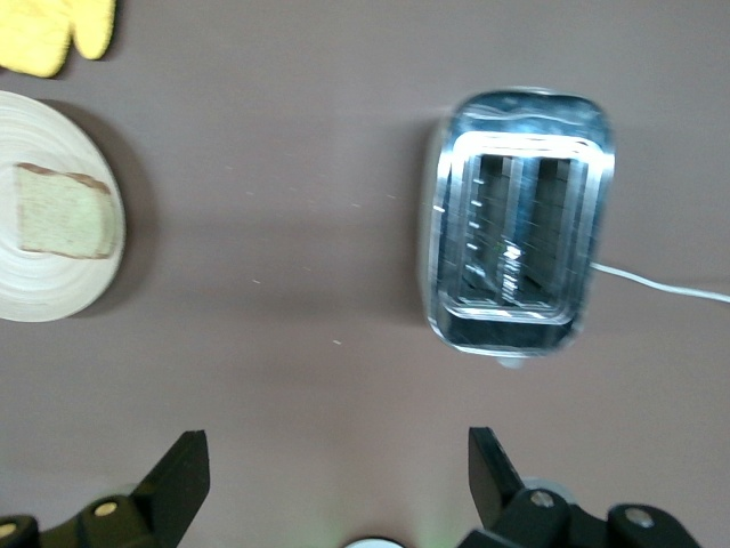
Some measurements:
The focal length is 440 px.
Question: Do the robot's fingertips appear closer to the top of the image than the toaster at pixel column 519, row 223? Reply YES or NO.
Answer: NO

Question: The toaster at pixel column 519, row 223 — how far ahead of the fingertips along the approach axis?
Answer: 251 millimetres

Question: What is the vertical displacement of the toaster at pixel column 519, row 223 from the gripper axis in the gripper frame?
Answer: 79 millimetres up

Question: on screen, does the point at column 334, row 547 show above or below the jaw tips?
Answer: below

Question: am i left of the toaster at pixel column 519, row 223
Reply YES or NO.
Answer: YES

